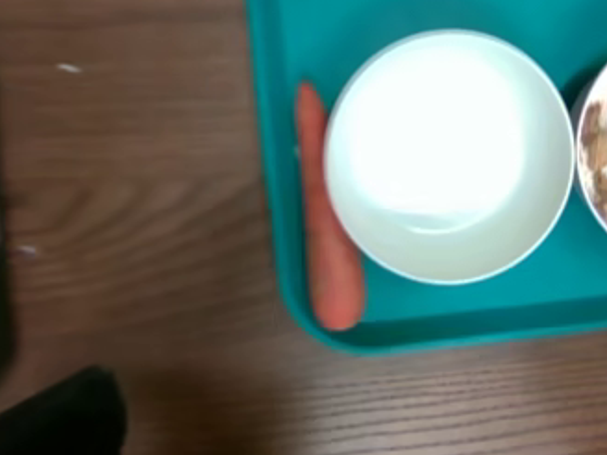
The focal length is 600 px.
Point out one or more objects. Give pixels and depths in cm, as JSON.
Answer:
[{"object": "empty white bowl", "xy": [445, 156], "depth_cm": 31.6}, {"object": "carrot", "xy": [330, 232], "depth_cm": 30.8}]

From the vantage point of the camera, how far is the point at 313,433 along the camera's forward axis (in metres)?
0.35

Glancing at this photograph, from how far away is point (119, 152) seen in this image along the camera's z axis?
13.21 inches

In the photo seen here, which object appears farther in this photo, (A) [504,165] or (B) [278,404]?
(B) [278,404]

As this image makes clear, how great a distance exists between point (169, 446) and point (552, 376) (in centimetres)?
22.3

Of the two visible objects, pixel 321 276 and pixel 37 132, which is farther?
pixel 37 132

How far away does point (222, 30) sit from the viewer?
0.32 metres

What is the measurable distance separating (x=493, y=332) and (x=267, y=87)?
0.584 feet

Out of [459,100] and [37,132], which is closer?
[459,100]

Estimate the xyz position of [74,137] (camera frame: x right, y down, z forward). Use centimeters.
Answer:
(-11.9, -4.8, 33.6)

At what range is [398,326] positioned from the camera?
336mm

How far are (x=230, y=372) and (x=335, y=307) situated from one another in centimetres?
7.9

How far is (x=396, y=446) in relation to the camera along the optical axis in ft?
1.16

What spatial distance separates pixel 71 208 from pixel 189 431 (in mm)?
140

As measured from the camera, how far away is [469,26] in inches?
12.21

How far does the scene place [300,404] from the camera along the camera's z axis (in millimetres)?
352

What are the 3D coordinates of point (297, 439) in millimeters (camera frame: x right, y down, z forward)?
(-2, 121, 356)

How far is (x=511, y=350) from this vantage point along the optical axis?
1.114 ft
